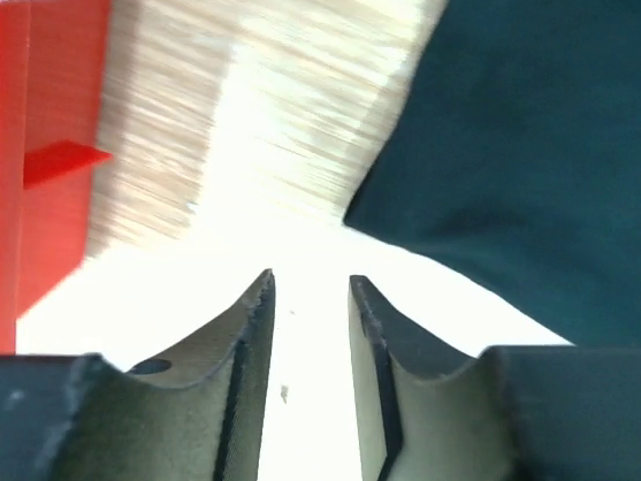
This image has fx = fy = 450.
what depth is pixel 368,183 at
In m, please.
0.171 metres

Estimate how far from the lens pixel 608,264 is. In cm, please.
17.0 centimetres

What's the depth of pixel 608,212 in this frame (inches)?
6.4 inches

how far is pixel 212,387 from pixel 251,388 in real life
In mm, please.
34 millimetres

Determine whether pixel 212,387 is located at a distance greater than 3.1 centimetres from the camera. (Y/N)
Y

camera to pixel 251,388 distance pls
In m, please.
0.094 metres

